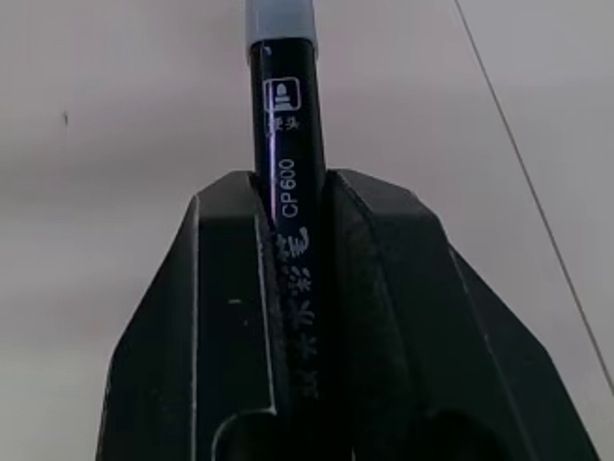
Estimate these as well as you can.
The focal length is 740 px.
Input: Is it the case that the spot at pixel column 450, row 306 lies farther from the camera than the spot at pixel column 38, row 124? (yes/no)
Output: No
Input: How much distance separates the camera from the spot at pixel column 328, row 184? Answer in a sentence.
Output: From the lens, the spot at pixel column 328, row 184 is about 0.091 m away.
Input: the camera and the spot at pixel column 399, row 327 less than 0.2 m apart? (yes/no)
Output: Yes
